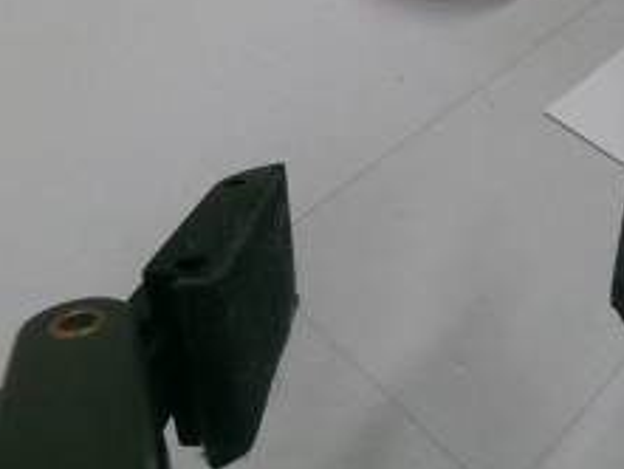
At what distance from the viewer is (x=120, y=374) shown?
0.229 ft

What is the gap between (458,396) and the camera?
0.142 meters

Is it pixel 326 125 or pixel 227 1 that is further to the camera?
pixel 227 1

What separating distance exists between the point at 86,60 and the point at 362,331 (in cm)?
14.5

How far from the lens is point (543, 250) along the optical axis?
6.43 inches

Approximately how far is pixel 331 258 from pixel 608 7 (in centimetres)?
14.9

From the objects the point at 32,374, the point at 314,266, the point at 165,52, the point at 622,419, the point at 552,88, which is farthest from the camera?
the point at 165,52

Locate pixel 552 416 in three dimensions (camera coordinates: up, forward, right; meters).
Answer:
(-0.043, 0.136, 0.057)

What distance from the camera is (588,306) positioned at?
151 mm

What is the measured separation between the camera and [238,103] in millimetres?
212

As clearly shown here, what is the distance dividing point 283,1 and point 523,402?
6.90 inches

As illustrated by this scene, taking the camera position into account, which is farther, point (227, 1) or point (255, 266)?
point (227, 1)

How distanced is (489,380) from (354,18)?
14.8 cm

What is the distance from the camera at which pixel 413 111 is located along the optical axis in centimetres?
20.1

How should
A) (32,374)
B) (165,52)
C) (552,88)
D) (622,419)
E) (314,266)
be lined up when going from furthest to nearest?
(165,52) > (552,88) > (314,266) > (622,419) > (32,374)

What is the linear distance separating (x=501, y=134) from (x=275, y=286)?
0.119 metres

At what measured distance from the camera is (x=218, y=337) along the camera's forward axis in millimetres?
80

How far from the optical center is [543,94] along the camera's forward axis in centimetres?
19.8

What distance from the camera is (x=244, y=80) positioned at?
0.218 metres

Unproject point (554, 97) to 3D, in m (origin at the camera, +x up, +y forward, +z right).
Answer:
(0.046, 0.197, 0.081)

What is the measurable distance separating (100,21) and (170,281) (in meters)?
0.195

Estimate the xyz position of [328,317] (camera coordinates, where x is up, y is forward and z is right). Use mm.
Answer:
(-22, 160, 5)

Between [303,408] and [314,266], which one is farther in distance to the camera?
[314,266]
